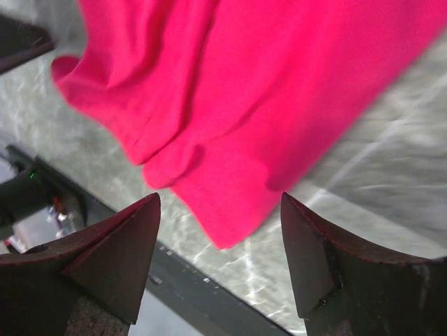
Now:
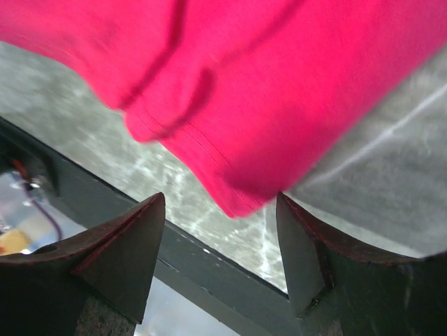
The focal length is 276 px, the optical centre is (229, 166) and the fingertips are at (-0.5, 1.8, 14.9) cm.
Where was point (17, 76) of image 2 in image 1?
[67, 135]
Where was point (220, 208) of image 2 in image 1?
[212, 240]
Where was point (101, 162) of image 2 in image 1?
[123, 204]
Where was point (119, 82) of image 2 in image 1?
[143, 148]
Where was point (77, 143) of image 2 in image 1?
[105, 187]
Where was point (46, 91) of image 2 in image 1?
[87, 147]
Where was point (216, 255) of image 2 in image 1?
[214, 284]
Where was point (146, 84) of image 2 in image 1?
[161, 151]
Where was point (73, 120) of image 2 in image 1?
[105, 170]
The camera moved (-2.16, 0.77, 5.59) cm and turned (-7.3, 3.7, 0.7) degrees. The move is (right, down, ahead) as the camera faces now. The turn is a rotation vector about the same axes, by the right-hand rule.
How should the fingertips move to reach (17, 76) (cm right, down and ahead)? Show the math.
Same point in image 1: (67, 135)
Lens distortion: small
Corrected for the turn = (67, 135) rotated by (7.3, -3.7, -0.7) degrees = (37, 99)
Parallax in y = 99 - 76 = 23 px
Pixels from centre = 99 - 166 = -67 px
Depth = (focal length * move down - pixels from centre * move ahead) / parallax = (276 * 0.77 - (-67) * 5.59) / 23 = (212.52 - (-374.53)) / 23 = 587.05 / 23 = 25.5 cm
Right of the camera ~ -19.8 cm
Down from the camera ~ -8.5 cm
Offset = (right, down, depth) - fingertips = (-19.8, -8.5, 25.5) - (-0.5, 1.8, 14.9) = (-19.3, -10.3, 10.6) cm
Between the fingers? no
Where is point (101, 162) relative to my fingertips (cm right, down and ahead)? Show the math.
Same point in image 1: (123, 204)
Lens distortion: small
Corrected for the turn = (123, 204) rotated by (7.3, -3.7, -0.7) degrees = (103, 171)
Parallax in y = 171 - 162 = 9 px, too small to triangulate
Estimated depth ~ 25.5 cm
Right of the camera = (x - centre x) * depth / focal length = (101 - 229) * 25.5 / 276 = -11.8 cm
Down from the camera = (y - centre y) * depth / focal length = (162 - 166) * 25.5 / 276 = -0.4 cm
Offset = (right, down, depth) - fingertips = (-11.8, -0.4, 25.5) - (-0.5, 1.8, 14.9) = (-11.3, -2.2, 10.6) cm
Between the fingers? no
